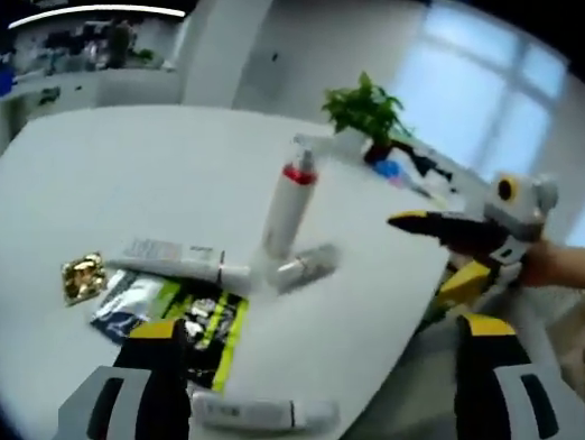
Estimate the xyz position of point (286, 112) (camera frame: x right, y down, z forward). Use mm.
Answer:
(-97, -1351, 2805)

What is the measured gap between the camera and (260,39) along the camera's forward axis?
276.3 cm

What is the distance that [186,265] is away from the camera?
0.24 metres

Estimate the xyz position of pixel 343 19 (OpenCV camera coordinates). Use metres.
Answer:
(0.531, -2.356, 2.014)

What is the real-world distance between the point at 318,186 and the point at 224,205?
281 millimetres

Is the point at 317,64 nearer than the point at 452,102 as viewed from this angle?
No

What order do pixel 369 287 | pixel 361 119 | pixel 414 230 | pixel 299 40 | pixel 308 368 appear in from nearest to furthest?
pixel 308 368
pixel 414 230
pixel 369 287
pixel 361 119
pixel 299 40

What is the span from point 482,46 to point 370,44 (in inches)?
47.70

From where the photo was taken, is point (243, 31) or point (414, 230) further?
point (243, 31)

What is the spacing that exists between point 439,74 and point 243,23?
2.18 meters

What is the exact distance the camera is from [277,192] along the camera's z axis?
301 mm

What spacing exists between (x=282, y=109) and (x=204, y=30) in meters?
1.45

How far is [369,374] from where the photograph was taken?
21.6 cm

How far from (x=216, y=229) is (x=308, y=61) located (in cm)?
284.8

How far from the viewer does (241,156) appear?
62.1cm

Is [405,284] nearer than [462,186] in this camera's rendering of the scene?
Yes

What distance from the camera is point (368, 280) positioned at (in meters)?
0.36

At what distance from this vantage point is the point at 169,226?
1.046 ft

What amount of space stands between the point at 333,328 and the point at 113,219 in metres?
0.34

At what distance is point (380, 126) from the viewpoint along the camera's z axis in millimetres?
919

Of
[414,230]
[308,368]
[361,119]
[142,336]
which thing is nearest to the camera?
[142,336]

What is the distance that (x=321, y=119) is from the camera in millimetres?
2539

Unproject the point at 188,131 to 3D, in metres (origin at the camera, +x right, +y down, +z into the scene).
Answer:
(-0.333, -0.274, 0.666)
